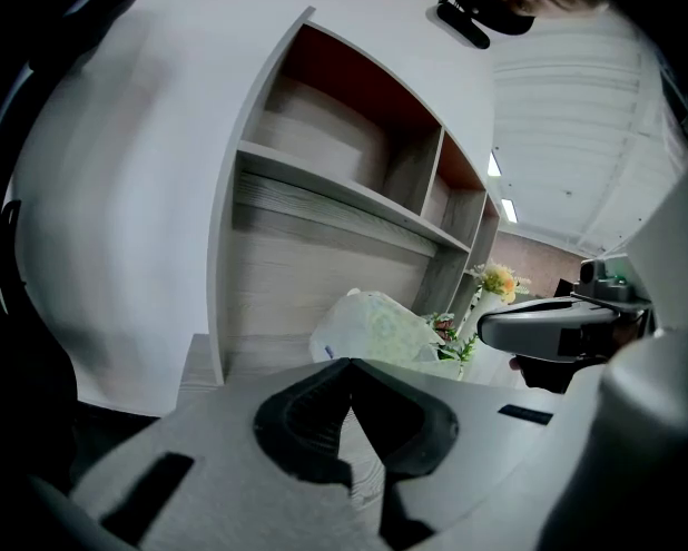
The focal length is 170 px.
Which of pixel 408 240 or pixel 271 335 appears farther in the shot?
pixel 408 240

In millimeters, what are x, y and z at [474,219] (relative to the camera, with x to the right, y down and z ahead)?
(418, -181, 443)

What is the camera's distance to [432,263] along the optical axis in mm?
566

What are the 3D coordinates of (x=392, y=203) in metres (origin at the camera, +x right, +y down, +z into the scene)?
(0.075, -0.113, 0.244)

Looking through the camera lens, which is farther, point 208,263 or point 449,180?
point 449,180

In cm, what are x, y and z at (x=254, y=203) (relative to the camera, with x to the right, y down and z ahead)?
(-15.4, -12.4, 25.8)

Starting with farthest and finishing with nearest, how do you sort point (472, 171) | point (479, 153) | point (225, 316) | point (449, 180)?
point (479, 153)
point (449, 180)
point (472, 171)
point (225, 316)

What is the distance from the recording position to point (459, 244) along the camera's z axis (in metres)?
0.400

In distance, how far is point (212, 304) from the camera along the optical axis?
175mm

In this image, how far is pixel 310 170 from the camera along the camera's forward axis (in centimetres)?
17.4

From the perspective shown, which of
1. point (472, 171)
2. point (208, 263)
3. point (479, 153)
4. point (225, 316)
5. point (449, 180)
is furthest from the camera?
point (479, 153)

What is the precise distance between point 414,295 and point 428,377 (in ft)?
1.893

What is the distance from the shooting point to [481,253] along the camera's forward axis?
0.607 metres

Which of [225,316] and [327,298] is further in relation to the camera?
[327,298]

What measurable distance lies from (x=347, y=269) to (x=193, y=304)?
13.65 inches

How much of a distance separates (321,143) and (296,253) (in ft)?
0.744

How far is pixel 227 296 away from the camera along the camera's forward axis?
29.6cm

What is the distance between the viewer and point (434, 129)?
10.02 inches

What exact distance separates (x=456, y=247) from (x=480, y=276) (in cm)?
14.4

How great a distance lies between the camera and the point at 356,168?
333 mm

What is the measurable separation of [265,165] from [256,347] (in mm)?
336

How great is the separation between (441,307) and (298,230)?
0.509 m

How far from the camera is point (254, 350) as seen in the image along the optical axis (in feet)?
1.028
